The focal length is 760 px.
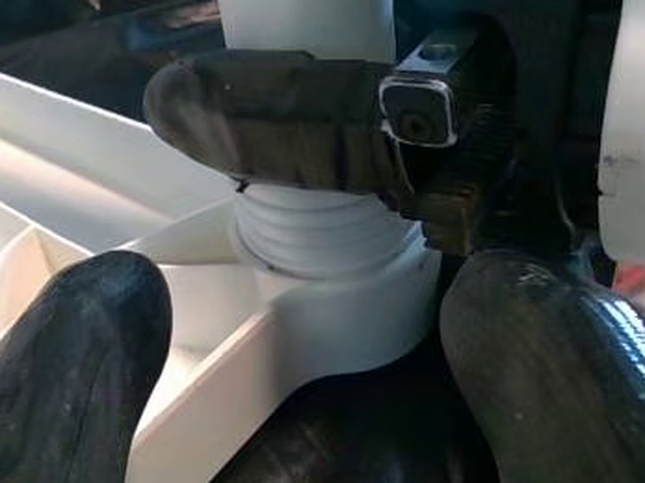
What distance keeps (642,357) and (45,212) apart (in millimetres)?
191

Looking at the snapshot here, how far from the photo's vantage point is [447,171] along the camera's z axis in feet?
0.39

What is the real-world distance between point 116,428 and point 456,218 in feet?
0.20

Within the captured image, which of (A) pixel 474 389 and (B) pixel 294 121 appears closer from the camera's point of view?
(A) pixel 474 389

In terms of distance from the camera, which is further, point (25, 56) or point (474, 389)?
point (25, 56)

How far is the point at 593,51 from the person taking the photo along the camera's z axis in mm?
110

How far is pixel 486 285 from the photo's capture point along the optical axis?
0.315ft

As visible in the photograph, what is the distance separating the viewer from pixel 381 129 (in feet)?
0.38

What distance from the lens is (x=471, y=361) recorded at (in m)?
0.10

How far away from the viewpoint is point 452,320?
107 millimetres

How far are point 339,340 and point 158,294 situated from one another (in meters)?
0.07

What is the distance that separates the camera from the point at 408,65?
0.11 m

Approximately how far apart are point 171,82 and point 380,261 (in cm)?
5.5

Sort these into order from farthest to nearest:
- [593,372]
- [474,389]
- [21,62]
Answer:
[21,62], [474,389], [593,372]

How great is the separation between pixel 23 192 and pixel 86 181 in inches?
0.85

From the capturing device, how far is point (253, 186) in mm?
150

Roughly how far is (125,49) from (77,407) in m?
0.25

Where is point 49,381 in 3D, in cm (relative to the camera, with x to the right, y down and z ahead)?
(-2.4, 1.3, 6.6)

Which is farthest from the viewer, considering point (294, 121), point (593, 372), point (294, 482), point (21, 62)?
point (21, 62)

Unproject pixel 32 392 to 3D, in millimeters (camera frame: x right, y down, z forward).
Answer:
(-25, 13, 64)

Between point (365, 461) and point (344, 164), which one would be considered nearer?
point (344, 164)

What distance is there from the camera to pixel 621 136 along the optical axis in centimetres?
10.0

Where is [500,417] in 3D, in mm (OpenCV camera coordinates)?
(19, 19, 86)
